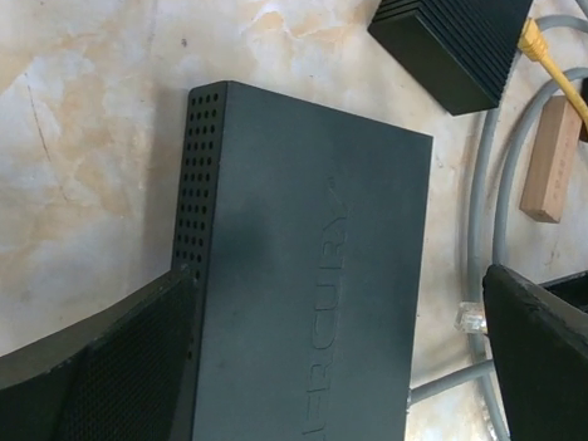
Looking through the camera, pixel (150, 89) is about 17.7 cm away.
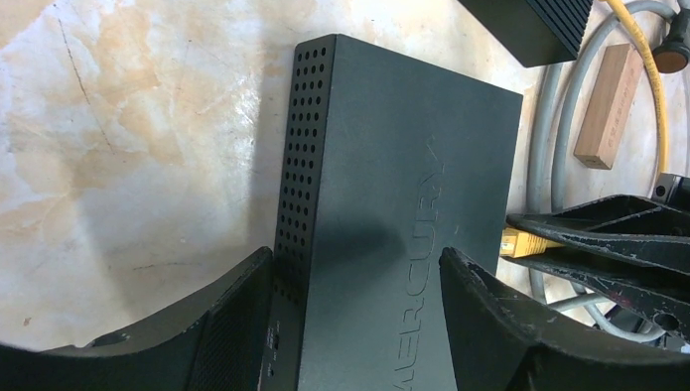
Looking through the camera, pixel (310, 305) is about 13.4 cm away.
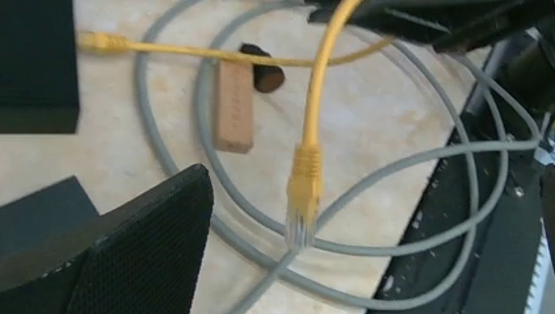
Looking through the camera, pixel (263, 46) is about 47.0 cm away.
